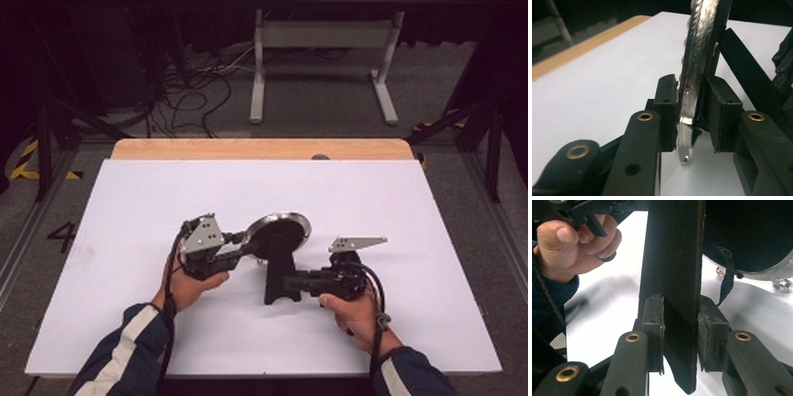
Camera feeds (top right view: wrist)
By my estimate, pixel 658,41 is 0.402 meters from the camera.
Along the camera's viewing axis, pixel 715,31 is 0.091 meters out.
Seen from the camera, pixel 623,107 lies at a depth of 0.251 meters.
By my estimate, pixel 631,94 is 0.269 meters from the camera.
